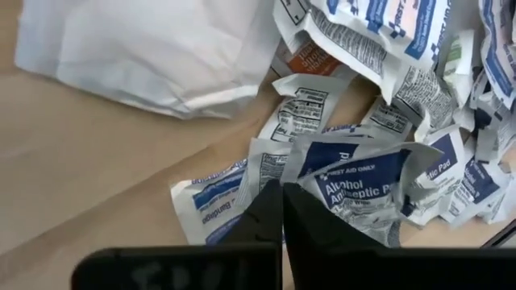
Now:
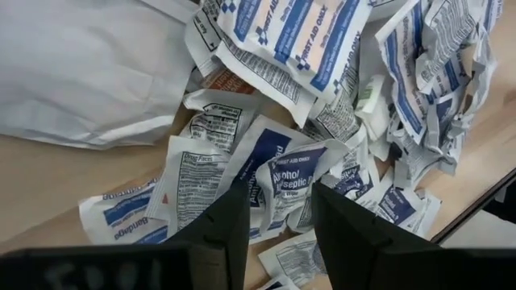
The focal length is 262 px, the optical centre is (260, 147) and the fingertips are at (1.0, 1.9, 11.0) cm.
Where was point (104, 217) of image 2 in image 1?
[193, 201]
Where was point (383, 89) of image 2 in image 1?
[474, 45]
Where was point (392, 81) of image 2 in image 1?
[483, 35]
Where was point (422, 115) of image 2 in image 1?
[514, 74]
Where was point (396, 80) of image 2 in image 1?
[490, 32]
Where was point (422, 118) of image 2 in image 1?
[513, 77]
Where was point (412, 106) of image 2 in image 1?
[502, 64]
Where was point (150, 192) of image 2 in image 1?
[233, 177]
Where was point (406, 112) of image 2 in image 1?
[495, 72]
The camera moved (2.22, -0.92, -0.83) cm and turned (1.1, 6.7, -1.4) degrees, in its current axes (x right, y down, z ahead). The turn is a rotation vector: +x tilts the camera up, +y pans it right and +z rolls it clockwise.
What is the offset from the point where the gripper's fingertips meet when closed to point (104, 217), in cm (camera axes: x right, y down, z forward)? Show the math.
In image 1: (193, 201)
Lens distortion: small
Without the rotation = (193, 201) rotated by (-1.1, -6.7, 1.4) degrees = (157, 206)
Parallax in x = 157 - 104 = 53 px
Pixels from centre = 157 - 260 = -103 px
Depth = (focal length * move right - pixels from centre * move ahead) / parallax = (262 * 2.22 - (-103) * (-0.83)) / 53 = (581.64 - 85.49) / 53 = 496.15 / 53 = 9.4 cm
Right of the camera = (x - centre x) * depth / focal length = (104 - 260) * 9.4 / 262 = -5.6 cm
Down from the camera = (y - centre y) * depth / focal length = (217 - 147) * 9.4 / 262 = 2.5 cm
Offset = (right, down, depth) - fingertips = (-5.6, 2.5, 9.4) - (1.0, 1.9, 11.0) = (-6.6, 0.6, -1.6) cm
Between the fingers? no
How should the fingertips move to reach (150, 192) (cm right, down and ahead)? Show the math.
In image 1: (233, 177)
Lens distortion: small
Without the rotation = (233, 177) rotated by (-1.1, -6.7, 1.4) degrees = (201, 182)
Parallax in x = 201 - 150 = 51 px
Pixels from centre = 201 - 260 = -59 px
Depth = (focal length * move right - pixels from centre * move ahead) / parallax = (262 * 2.22 - (-59) * (-0.83)) / 51 = (581.64 - 48.97) / 51 = 532.67 / 51 = 10.4 cm
Right of the camera = (x - centre x) * depth / focal length = (150 - 260) * 10.4 / 262 = -4.4 cm
Down from the camera = (y - centre y) * depth / focal length = (192 - 147) * 10.4 / 262 = 1.8 cm
Offset = (right, down, depth) - fingertips = (-4.4, 1.8, 10.4) - (1.0, 1.9, 11.0) = (-5.4, -0.1, -0.6) cm
Between the fingers? no
